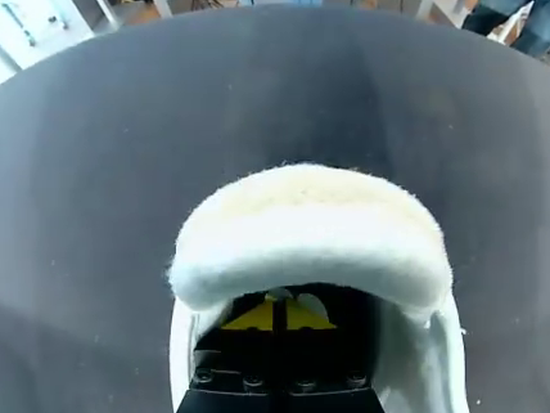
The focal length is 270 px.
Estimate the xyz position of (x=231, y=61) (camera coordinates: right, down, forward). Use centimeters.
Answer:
(-3.4, -11.3, 18.9)

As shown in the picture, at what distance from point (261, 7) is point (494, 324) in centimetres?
32.5

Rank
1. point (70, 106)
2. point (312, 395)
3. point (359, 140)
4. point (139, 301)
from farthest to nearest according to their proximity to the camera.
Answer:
point (70, 106), point (359, 140), point (139, 301), point (312, 395)

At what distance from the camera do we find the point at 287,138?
16.7 cm

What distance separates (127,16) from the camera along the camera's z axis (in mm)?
1253

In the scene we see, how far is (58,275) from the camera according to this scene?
0.492 ft

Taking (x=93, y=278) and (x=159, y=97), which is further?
(x=159, y=97)

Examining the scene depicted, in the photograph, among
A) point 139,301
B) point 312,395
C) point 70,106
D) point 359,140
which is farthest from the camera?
point 70,106

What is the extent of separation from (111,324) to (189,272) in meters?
0.127

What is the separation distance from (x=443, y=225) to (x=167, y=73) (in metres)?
0.231

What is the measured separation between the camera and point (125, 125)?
0.586 ft

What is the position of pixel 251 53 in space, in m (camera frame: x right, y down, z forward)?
(-0.019, -0.120, 0.190)

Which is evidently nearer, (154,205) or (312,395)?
(312,395)

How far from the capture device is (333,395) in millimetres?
62

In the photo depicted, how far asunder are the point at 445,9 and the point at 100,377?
2053 millimetres

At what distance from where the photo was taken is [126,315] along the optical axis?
14.2 cm

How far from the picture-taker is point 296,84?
0.178 m

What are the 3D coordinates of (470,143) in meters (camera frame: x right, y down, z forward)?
(0.146, -0.046, 0.160)

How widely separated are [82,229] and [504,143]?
1.086 ft

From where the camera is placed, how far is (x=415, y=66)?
181mm

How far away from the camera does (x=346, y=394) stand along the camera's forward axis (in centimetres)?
6.2

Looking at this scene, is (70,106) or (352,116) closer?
(352,116)

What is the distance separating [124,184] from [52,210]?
7.8 centimetres
